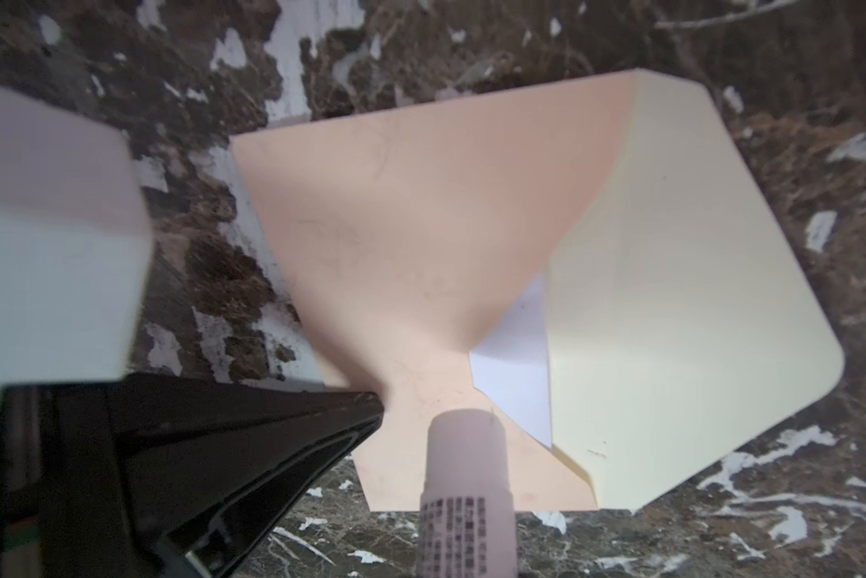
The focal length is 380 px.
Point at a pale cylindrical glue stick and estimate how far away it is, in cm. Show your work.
Position in the image: (466, 472)
Opposite edges: (418, 545), (516, 545)
Span in the image = 516 - 418 = 98 px
True span ≈ 2.3 cm
Distance = focal length × true span / span in the image = 380 × 2.3 / 98 = 8.9 cm
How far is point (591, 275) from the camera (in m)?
0.119
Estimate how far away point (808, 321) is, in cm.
12.3
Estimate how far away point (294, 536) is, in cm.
21.8
